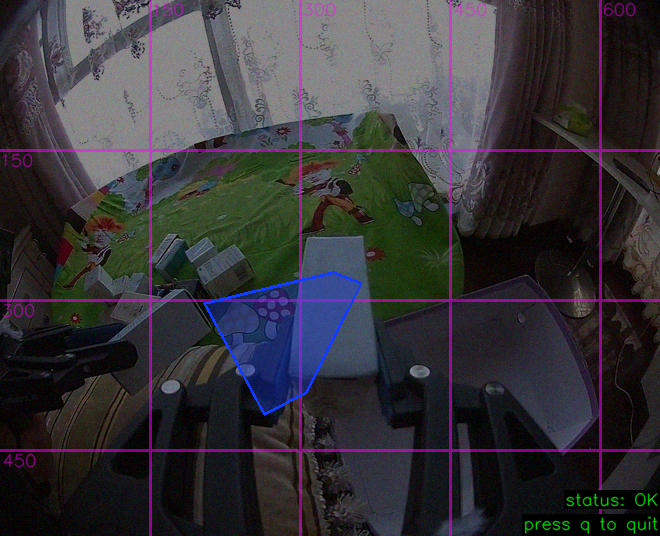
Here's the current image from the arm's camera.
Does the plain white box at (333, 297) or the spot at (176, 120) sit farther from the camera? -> The spot at (176, 120)
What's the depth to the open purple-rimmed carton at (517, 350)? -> About 12.5 in
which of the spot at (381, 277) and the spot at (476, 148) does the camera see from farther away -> The spot at (476, 148)
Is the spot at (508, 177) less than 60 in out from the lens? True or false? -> True
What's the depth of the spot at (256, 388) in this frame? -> About 3.0 in
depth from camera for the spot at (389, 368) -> About 3.3 in
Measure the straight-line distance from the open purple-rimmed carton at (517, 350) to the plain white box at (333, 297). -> About 15.0 in
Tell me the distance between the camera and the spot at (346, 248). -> About 5.4 in
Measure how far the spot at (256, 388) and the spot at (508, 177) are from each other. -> About 42.0 in
